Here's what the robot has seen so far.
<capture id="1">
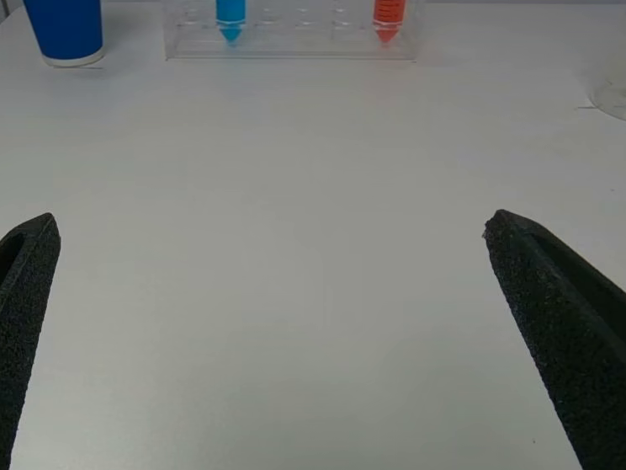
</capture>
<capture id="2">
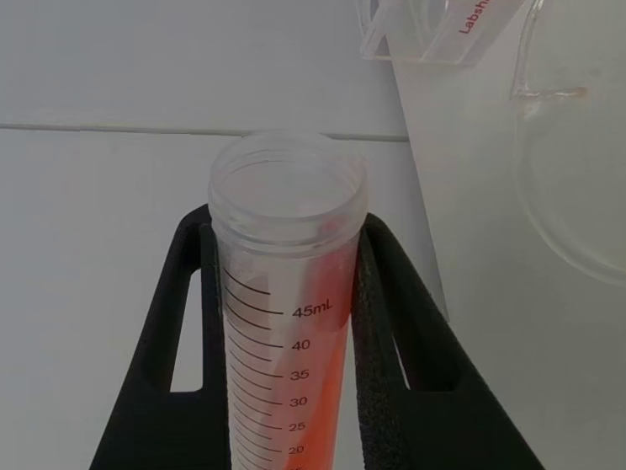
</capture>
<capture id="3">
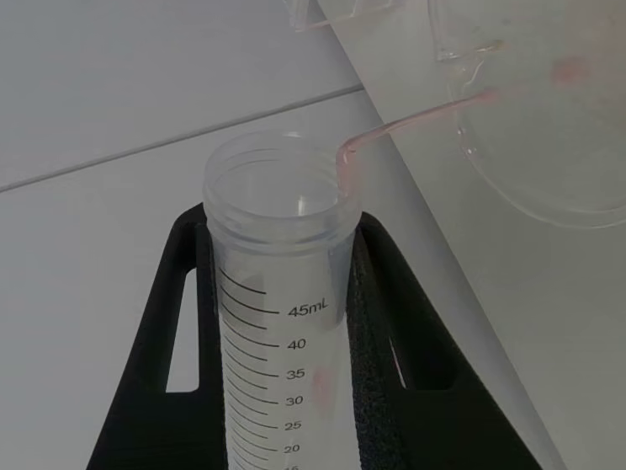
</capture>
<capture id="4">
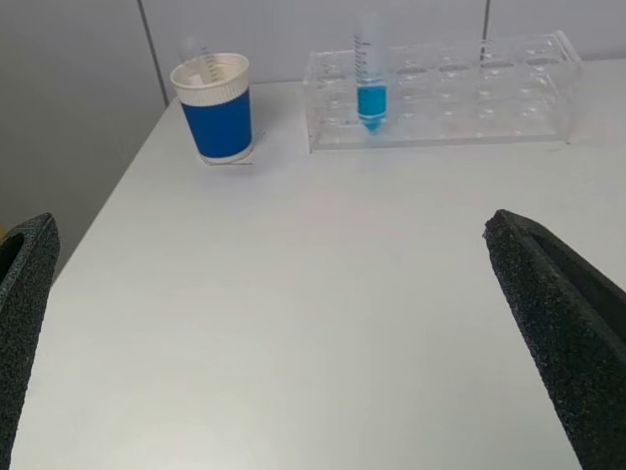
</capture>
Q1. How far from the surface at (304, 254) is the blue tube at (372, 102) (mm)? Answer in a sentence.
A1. In the real scene, the blue tube at (372, 102) and the surface at (304, 254) are separated by 189 mm, point to point.

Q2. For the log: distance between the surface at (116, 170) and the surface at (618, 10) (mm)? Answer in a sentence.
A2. The straight-line distance between the surface at (116, 170) and the surface at (618, 10) is 721 mm.

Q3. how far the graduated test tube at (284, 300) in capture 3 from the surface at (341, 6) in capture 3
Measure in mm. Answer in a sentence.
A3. Taking depth into account, the graduated test tube at (284, 300) in capture 3 and the surface at (341, 6) in capture 3 are 258 mm apart.

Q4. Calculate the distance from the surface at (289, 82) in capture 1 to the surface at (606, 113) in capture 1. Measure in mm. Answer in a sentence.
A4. A straight line from the surface at (289, 82) in capture 1 to the surface at (606, 113) in capture 1 would be 259 mm long.

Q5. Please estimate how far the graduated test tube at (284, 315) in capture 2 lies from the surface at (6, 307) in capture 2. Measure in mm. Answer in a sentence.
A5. The direct distance between the graduated test tube at (284, 315) in capture 2 and the surface at (6, 307) in capture 2 works out to 256 mm.

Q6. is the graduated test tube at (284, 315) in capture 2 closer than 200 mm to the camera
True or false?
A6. True.

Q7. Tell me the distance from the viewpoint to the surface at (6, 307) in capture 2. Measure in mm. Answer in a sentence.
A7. The surface at (6, 307) in capture 2 lies at roughly 301 mm from the camera.

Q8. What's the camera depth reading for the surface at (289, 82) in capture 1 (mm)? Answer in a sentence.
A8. The surface at (289, 82) in capture 1 sits 485 mm from the camera.

